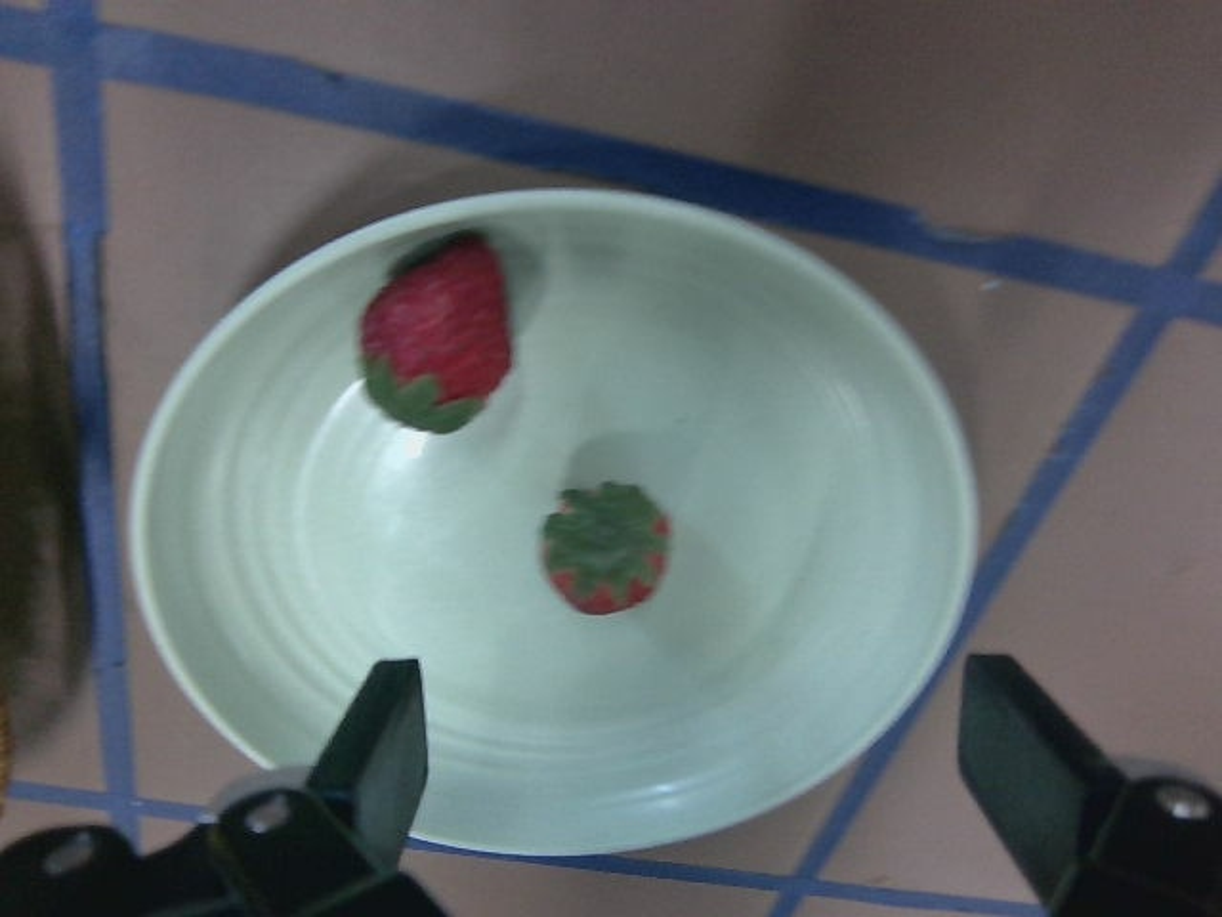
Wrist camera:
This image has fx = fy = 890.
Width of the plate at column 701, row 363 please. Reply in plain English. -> That'd be about 18.9 cm.
